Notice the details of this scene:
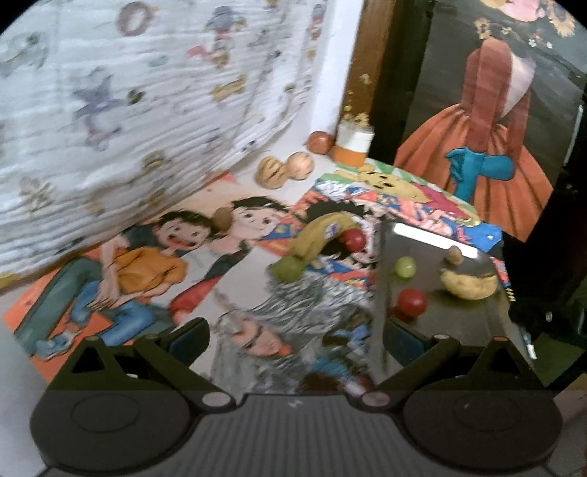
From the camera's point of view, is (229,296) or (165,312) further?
(229,296)

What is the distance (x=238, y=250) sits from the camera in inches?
11.66

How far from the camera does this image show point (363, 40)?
0.513m

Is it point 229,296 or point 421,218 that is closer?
point 229,296

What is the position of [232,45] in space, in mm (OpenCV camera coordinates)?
(-76, -254, 254)

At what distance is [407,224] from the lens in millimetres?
401

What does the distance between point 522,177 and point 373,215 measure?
2.322 ft

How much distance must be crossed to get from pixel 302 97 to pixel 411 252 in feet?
1.231

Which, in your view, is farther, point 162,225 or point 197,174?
point 197,174

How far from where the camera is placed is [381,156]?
2.835ft

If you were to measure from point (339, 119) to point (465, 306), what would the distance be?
56.7 cm

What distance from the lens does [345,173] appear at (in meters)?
0.579

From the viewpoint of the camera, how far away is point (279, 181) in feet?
1.401

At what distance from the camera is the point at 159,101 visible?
21.1 centimetres

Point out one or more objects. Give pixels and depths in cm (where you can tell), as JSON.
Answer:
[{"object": "cartoon-printed counter", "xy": [235, 283], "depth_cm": 24.9}, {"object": "ripe banana", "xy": [469, 284], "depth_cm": 27.7}, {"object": "small brown nut", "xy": [454, 254], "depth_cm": 34.3}, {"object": "metal tray", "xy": [433, 330]}, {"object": "red fruit", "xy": [354, 239], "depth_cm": 32.1}, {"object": "small brown fruit", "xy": [222, 219], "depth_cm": 31.2}]

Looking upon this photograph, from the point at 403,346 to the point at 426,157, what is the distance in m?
0.865

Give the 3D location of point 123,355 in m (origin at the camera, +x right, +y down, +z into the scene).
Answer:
(-0.060, 0.035, 0.076)

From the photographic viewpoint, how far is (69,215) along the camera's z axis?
17.4 cm
